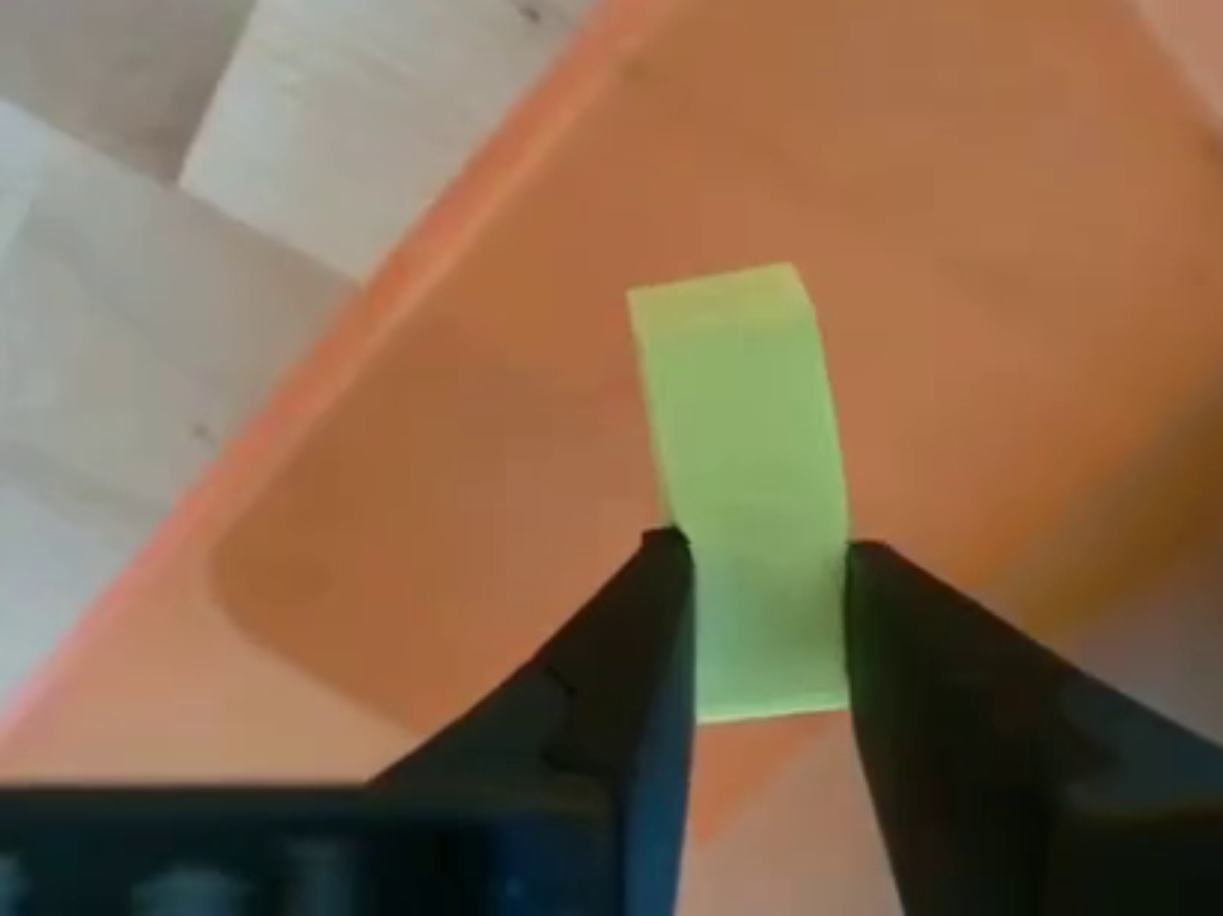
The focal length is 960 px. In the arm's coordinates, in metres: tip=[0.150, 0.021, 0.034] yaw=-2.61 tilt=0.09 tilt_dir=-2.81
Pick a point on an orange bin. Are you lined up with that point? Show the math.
Orange bin: at (995, 266)
Spot straight below the gripper: (787, 568)
Offset right in the image ≈ 0.044 m
Offset up in the image ≈ 0.020 m
Image right, in the arm's axes = (cos(yaw), sin(yaw)) = (cos(-2.61), sin(-2.61)) = (-0.862, -0.507)
Image up, in the arm's axes = (-sin(yaw), cos(yaw)) = (0.507, -0.862)
Move = offset right × image right + offset up × image up = 0.044 × (-0.862, -0.507) + 0.020 × (0.507, -0.862) = (-0.028, -0.040) m
Goal = tip + move = (0.150, 0.021) + (-0.028, -0.040) = (0.122, -0.019) m
Distance to move = √((-0.028)² + (-0.040)²) = 0.049 m
Lined up (within 0.02 m)? 0.049 ≥ 0.02, so no
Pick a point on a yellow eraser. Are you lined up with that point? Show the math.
Yellow eraser: at (736, 414)
Spot straight below the gripper: (787, 568)
Offset right in the image ≈ -0.007 m
Offset up in the image ≈ 0.020 m
Image right, in the arm's axes = (cos(yaw), sin(yaw)) = (cos(-2.61), sin(-2.61)) = (-0.862, -0.507)
Image up, in the arm's axes = (-sin(yaw), cos(yaw)) = (0.507, -0.862)
Move = offset right × image right + offset up × image up = -0.007 × (-0.862, -0.507) + 0.020 × (0.507, -0.862) = (0.016, -0.014) m
Goal = tip + move = (0.150, 0.021) + (0.016, -0.014) = (0.166, 0.007) m
Distance to move = √(0.016² + (-0.014)²) = 0.021 m
Lined up (within 0.02 m)? 0.021 ≥ 0.02, so no
